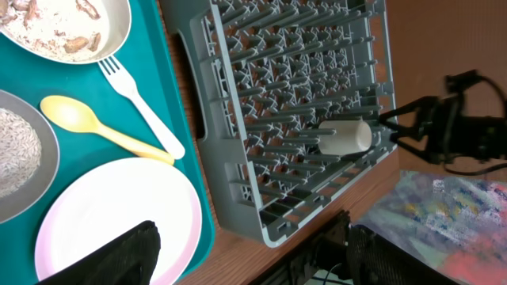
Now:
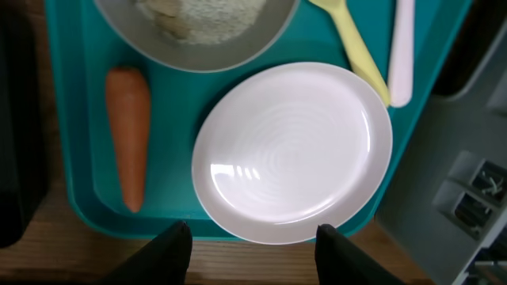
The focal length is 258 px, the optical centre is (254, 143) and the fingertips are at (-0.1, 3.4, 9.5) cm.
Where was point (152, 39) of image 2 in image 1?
out of view
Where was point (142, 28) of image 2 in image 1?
out of view
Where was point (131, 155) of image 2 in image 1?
out of view
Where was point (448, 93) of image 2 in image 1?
[202, 136]
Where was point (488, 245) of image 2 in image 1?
[261, 206]
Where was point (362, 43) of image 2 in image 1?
[128, 138]
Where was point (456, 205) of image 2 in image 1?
[243, 194]
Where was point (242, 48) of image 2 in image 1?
[38, 184]
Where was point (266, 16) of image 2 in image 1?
[45, 156]
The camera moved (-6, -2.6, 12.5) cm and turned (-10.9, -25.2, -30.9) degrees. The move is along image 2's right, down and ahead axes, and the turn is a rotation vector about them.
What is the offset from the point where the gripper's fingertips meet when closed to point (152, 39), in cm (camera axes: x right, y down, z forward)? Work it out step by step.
In image 1: out of view, so can't triangulate
Estimated depth ≈ 16.7 cm
Right of the camera = (x - centre x) · depth / focal length = (152 - 254) · 16.7 / 258 = -6.6 cm
Down from the camera = (y - centre y) · depth / focal length = (39 - 143) · 16.7 / 258 = -6.7 cm
From the fingertips = (right, down, depth) - fingertips = (-6.6, -6.7, 16.7) - (-0.1, 3.4, 9.5) = (-6.5, -10.1, 7.2) cm
Between the fingers? no
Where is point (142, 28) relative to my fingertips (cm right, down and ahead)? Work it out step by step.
In image 1: out of view, so can't triangulate
Estimated depth ≈ 16.4 cm
Right of the camera = (x - centre x) · depth / focal length = (142 - 254) · 16.4 / 258 = -7.1 cm
Down from the camera = (y - centre y) · depth / focal length = (28 - 143) · 16.4 / 258 = -7.3 cm
From the fingertips = (right, down, depth) - fingertips = (-7.1, -7.3, 16.4) - (-0.1, 3.4, 9.5) = (-7.0, -10.7, 6.9) cm
Between the fingers? no
